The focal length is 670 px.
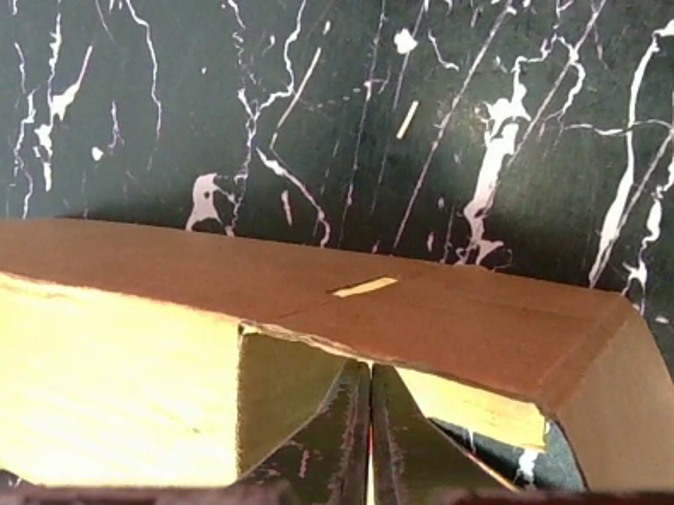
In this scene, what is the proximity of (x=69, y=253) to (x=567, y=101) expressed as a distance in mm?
139

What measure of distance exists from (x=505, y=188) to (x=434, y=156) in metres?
0.023

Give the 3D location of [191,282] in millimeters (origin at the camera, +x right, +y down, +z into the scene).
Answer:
(-32, 7, 152)

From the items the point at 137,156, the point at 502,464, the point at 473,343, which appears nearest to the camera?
the point at 473,343

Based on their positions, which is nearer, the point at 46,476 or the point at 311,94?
the point at 46,476

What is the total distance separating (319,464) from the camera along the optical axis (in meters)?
0.087

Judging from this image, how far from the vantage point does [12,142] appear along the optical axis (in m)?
0.293

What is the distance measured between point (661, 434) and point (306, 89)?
0.461 feet

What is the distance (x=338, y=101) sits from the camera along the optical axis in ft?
0.675

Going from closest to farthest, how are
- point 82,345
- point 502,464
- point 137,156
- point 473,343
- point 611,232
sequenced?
1. point 473,343
2. point 82,345
3. point 611,232
4. point 502,464
5. point 137,156

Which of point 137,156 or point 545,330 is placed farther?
point 137,156

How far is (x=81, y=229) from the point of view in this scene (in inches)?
9.36

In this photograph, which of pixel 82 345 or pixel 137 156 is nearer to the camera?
pixel 82 345

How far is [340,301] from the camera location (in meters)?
0.141

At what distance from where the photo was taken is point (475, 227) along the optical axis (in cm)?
18.9

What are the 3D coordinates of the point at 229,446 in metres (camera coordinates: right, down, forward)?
(-0.020, 0.036, 0.125)

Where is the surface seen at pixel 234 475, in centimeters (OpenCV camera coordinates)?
(-1.9, 4.2, 12.6)

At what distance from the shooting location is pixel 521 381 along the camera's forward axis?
0.330 ft

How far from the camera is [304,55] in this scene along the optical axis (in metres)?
0.210

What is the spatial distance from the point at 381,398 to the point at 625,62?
10.6 centimetres

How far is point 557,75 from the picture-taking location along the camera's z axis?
171mm

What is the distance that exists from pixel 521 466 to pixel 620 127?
100 mm

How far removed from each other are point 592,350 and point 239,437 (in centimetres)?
6.8
